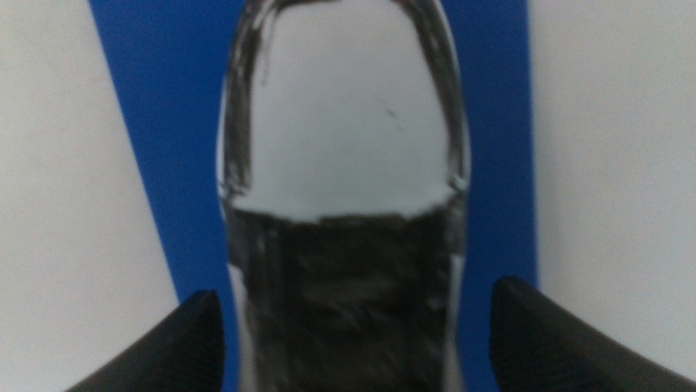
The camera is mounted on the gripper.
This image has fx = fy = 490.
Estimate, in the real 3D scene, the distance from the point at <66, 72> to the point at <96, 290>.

60 millimetres.

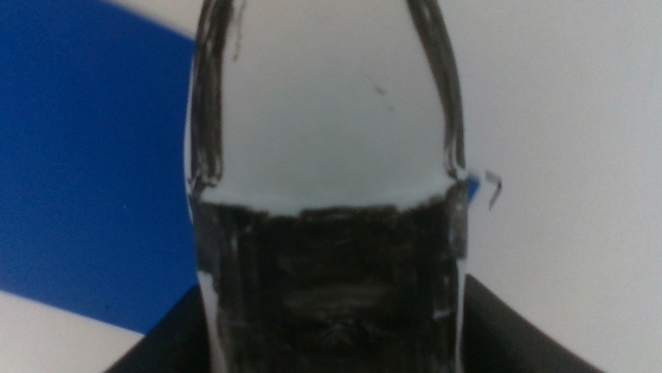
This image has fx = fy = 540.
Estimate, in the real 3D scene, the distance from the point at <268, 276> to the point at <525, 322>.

45 millimetres.

